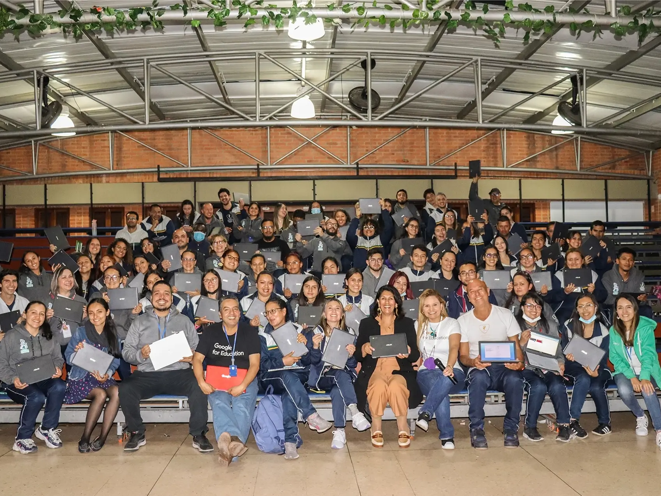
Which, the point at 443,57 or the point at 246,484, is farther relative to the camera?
the point at 443,57

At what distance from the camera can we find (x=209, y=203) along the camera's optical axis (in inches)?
359

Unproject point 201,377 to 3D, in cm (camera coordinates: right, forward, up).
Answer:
(-105, 507, -105)

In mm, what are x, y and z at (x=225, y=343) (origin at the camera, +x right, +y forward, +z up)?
(-864, 5150, -788)

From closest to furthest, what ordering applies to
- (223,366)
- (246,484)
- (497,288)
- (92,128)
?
(246,484) → (223,366) → (497,288) → (92,128)

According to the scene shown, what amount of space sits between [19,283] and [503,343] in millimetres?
5079

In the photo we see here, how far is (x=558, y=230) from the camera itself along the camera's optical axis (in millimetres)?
8694

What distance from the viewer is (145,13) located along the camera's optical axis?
22.5 ft

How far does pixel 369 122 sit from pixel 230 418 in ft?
16.1

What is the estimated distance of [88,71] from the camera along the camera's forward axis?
30.4 ft

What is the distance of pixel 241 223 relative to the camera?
9.02 metres

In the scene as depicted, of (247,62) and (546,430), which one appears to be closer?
(546,430)

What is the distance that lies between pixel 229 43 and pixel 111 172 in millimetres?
5280

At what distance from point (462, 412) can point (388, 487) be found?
1569 mm

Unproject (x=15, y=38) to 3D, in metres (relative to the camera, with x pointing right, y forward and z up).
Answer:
(-3.95, 7.83, 2.62)

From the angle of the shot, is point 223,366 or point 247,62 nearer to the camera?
point 223,366

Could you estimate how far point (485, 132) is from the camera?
1343 centimetres

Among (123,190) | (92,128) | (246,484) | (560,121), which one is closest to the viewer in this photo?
(246,484)

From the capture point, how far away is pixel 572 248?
276 inches

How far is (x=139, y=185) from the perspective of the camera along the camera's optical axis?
13.3 m

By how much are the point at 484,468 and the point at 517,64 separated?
21.7 ft

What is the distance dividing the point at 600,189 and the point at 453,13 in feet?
28.5

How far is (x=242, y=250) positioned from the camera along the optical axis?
7789 millimetres
